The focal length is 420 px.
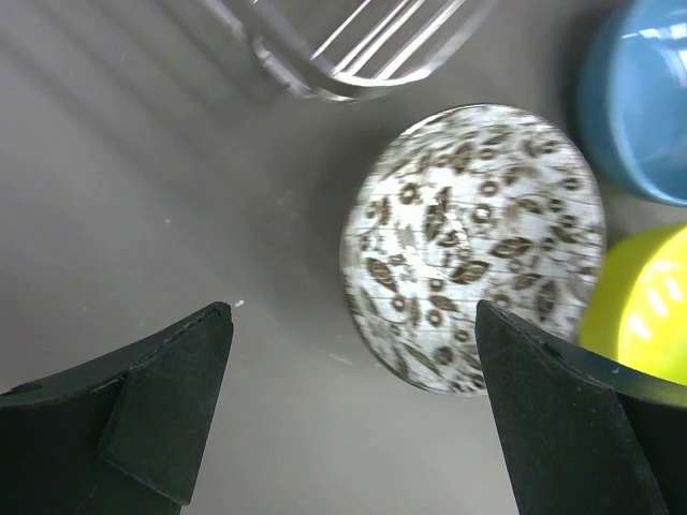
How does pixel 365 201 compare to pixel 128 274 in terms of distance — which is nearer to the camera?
pixel 365 201

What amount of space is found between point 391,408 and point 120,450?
17.1cm

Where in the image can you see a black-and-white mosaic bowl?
(473, 248)

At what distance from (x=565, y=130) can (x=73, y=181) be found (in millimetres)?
247

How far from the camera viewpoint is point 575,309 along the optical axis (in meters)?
0.186

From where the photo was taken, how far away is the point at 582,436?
79mm

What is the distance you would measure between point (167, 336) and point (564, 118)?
22.9cm

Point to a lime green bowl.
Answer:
[643, 310]

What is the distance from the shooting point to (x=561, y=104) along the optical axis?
23.0 cm

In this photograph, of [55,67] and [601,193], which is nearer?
[55,67]

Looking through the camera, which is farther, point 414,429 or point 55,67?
point 414,429

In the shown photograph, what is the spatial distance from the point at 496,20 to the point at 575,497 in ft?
0.706

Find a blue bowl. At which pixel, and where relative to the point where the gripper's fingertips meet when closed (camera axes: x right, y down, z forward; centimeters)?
(639,97), offset (16.3, -11.0, 8.5)

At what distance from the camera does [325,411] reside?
0.221 m

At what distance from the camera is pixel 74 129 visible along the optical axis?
0.171 meters

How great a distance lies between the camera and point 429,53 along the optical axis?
20.6 centimetres

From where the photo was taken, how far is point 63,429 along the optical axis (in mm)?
64

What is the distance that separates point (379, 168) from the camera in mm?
159

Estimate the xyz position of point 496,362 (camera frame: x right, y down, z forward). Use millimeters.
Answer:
(45, 32, 127)

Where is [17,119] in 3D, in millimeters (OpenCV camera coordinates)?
(-132, -55, 165)
